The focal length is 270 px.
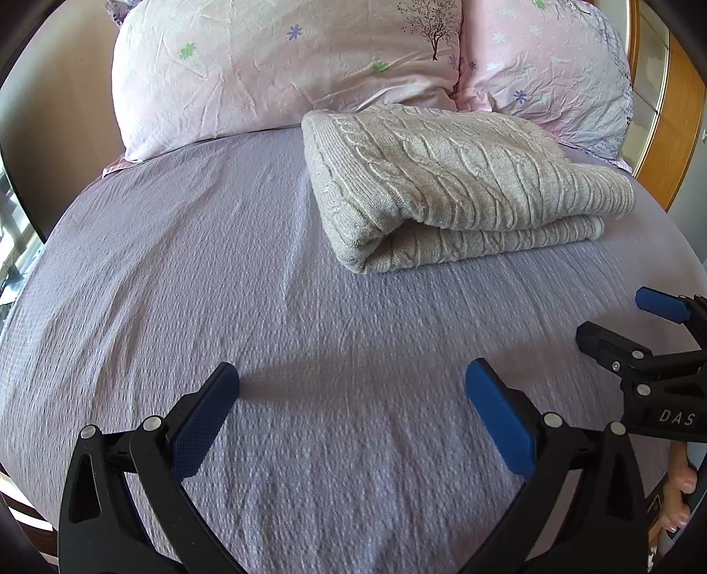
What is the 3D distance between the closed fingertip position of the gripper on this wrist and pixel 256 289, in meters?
0.062

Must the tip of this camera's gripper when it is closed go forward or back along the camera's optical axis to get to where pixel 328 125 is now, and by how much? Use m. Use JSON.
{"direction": "forward", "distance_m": 0.033}

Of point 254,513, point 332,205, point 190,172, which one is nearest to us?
point 254,513

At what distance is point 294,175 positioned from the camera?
0.701ft

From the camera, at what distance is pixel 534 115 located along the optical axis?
31.9cm

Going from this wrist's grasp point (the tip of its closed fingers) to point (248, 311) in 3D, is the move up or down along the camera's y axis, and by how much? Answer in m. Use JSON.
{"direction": "up", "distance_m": 0.023}

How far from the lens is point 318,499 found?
8.2 centimetres

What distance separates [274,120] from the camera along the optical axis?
29.3 cm

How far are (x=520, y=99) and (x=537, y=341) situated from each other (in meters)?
0.418

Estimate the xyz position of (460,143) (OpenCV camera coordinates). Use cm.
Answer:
(6.9, -9.3, 14.7)

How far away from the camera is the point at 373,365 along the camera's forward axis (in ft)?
0.380

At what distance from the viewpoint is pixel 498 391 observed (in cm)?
8.1

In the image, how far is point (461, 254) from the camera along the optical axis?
0.150m

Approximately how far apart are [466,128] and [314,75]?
0.201 m

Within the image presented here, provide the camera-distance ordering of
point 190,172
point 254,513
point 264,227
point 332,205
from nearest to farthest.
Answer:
point 254,513 → point 332,205 → point 264,227 → point 190,172

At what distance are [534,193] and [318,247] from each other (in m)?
0.142

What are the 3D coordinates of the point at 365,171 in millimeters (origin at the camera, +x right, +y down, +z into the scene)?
(7, -61, 131)

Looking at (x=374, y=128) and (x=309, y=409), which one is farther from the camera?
(x=374, y=128)

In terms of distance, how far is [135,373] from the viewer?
0.348ft

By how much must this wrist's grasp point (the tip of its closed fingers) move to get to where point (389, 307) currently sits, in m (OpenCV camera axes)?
(0.019, -0.026, 0.003)

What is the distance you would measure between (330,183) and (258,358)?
3.73 inches

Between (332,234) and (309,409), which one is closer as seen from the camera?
(309,409)

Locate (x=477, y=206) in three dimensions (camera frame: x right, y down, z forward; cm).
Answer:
(6.7, -4.4, 13.0)

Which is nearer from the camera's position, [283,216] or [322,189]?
[322,189]

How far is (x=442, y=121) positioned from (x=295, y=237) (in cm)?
16.8

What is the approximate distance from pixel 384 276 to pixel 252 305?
71 millimetres

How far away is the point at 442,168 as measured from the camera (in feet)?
0.457
